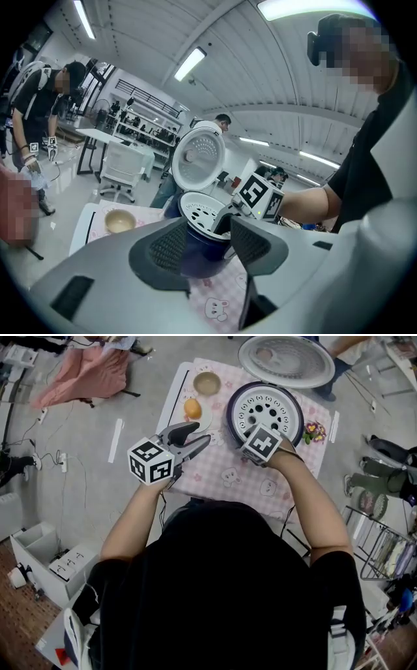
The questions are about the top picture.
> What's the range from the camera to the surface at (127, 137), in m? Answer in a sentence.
The z-distance from the camera to the surface at (127, 137) is 2.564 meters.
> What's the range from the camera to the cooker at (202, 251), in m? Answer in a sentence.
The z-distance from the camera to the cooker at (202, 251) is 0.186 meters.
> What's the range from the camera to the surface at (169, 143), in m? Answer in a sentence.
The z-distance from the camera to the surface at (169, 143) is 3.112 meters.
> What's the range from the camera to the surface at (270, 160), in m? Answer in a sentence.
The z-distance from the camera to the surface at (270, 160) is 4.386 meters.
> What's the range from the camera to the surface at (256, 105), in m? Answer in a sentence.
The z-distance from the camera to the surface at (256, 105) is 2.033 meters.
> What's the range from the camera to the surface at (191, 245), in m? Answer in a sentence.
The z-distance from the camera to the surface at (191, 245) is 0.190 meters.
